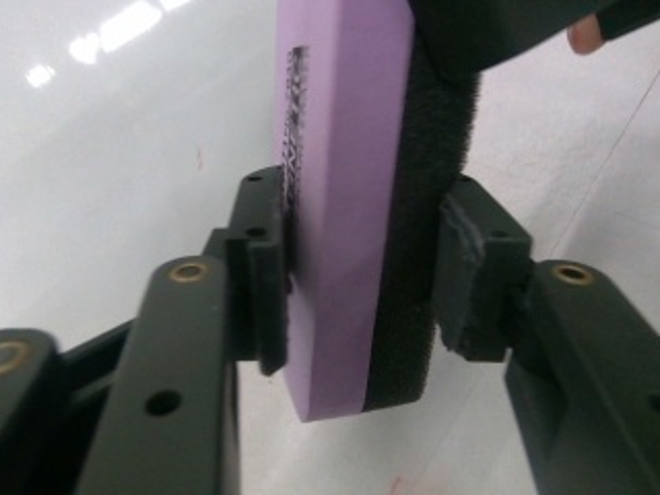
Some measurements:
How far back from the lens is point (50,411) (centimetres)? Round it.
6 cm.
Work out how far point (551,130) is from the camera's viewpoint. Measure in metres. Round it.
0.25 m.
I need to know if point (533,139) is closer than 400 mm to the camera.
Yes.
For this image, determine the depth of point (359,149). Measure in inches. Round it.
3 in.
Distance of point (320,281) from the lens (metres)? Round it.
0.10 m.
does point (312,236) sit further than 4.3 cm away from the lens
Yes.
